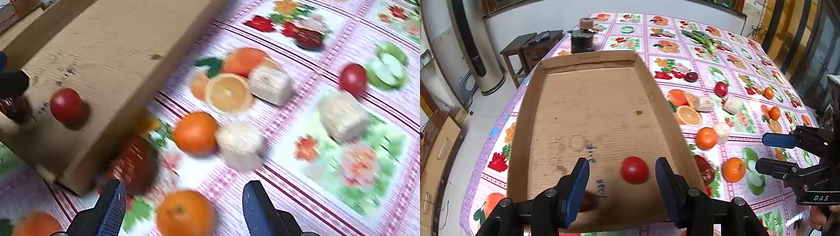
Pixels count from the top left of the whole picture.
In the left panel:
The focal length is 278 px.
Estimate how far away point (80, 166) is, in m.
0.177
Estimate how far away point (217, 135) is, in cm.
19.3
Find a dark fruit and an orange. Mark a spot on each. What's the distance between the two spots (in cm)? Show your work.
Dark fruit: at (13, 107), depth: about 23.9 cm
Orange: at (185, 217), depth: about 15.2 cm
Gap in the image plane: about 18.2 cm
Depth gap = 23.9 - 15.2 = 8.7 cm
Total distance = sqrt(gap in the image plane^2 + depth gap^2) = sqrt(18.2^2 + 8.7^2) = 20.2 cm
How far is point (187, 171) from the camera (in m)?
0.201
